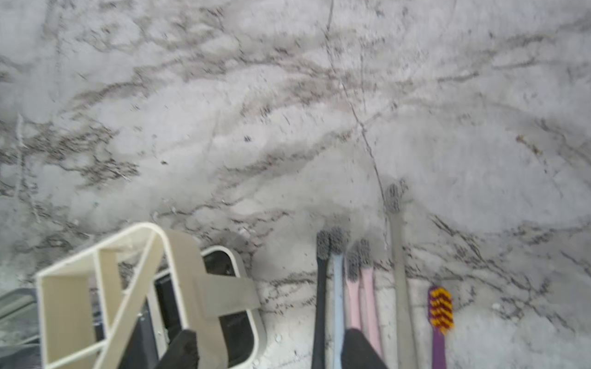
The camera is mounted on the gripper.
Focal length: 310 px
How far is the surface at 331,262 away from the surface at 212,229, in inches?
4.1 inches
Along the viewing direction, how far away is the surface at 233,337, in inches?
8.7 inches
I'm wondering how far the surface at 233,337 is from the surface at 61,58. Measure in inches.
15.4 inches
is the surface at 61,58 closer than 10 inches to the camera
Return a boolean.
False
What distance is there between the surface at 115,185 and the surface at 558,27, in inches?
16.5 inches
